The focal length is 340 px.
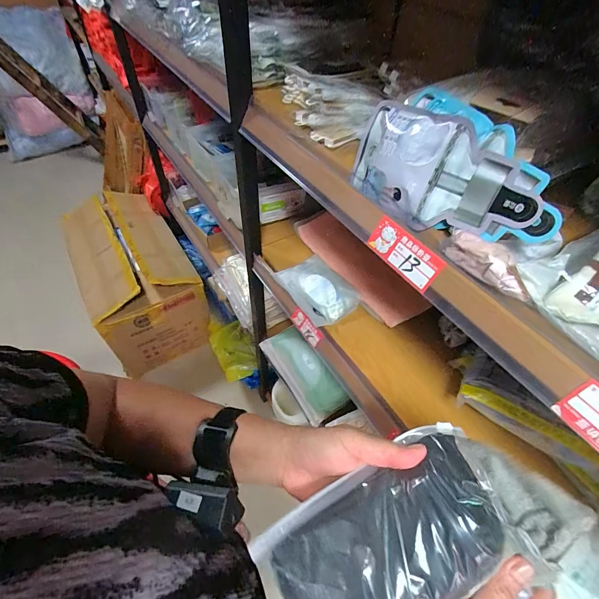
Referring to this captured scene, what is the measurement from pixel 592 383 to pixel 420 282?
155mm

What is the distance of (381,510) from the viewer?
0.249m

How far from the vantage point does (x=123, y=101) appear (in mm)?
1754

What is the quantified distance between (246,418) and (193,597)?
13.6 cm

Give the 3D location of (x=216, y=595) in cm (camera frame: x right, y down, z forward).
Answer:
(-5.9, 20.9, 23.8)

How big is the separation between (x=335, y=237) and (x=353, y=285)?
13.8 cm

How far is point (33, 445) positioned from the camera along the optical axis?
184mm

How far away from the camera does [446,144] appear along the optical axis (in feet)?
1.024

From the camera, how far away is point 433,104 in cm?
34.7

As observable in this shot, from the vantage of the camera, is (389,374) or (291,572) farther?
(389,374)

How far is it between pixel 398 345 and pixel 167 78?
1126mm

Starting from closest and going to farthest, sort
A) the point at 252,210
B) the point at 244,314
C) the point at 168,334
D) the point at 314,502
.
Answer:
1. the point at 314,502
2. the point at 252,210
3. the point at 244,314
4. the point at 168,334

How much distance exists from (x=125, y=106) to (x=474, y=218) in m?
2.055

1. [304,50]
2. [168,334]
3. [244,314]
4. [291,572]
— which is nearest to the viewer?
[291,572]

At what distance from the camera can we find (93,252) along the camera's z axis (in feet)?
4.585

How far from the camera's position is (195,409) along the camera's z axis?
33.2cm

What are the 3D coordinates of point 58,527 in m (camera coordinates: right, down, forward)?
(-0.119, 0.113, 0.166)

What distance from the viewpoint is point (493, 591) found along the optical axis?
0.231 metres

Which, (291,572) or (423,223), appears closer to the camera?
(291,572)

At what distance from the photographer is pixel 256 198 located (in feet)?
2.546

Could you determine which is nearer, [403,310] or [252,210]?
[403,310]

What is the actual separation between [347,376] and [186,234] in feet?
4.051

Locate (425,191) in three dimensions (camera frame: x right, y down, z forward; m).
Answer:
(0.125, -0.107, 0.333)
